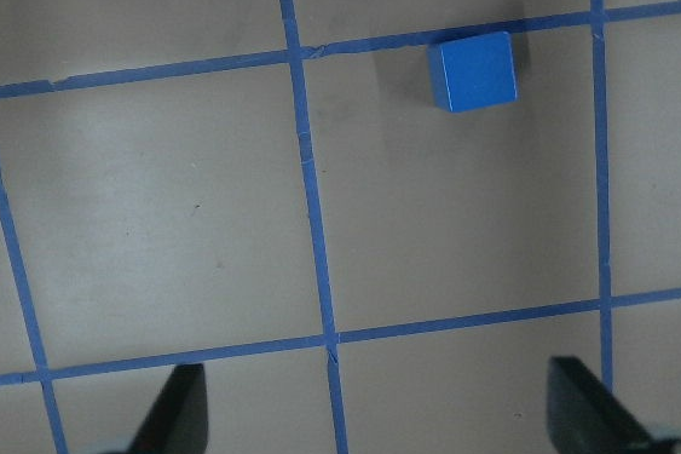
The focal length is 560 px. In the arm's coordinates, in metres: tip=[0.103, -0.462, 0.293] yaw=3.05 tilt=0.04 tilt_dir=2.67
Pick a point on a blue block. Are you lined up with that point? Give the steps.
Blue block: pixel (472, 69)
Going straight down, the gripper lands at: (336, 199)
Gap right in the image: about 0.095 m
Gap up in the image: about 0.098 m
Image right, in the arm's axes = (cos(yaw), sin(yaw)) = (cos(3.05), sin(3.05)) = (-0.996, 0.091)
Image up, in the arm's axes = (-sin(yaw), cos(yaw)) = (-0.091, -0.996)
Move = gap right * image right + gap up * image up = 0.095 * (-0.996, 0.091) + 0.098 * (-0.091, -0.996) = (-0.104, -0.089) m
Goal = tip + move = (0.103, -0.462) + (-0.104, -0.089) = (-0.001, -0.551) m
Length of the move = sqrt((-0.104)^2 + (-0.089)^2) = 0.137 m
Lined up (within 0.02 m)? 0.137 >= 0.02, so no
